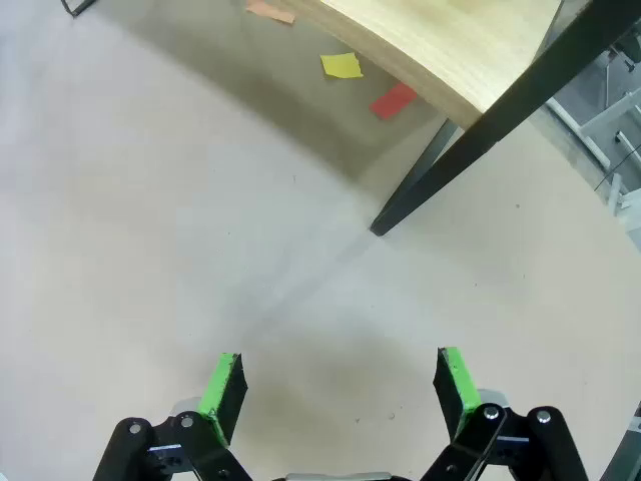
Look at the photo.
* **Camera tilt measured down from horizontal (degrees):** 77
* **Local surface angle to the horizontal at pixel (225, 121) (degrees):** 0
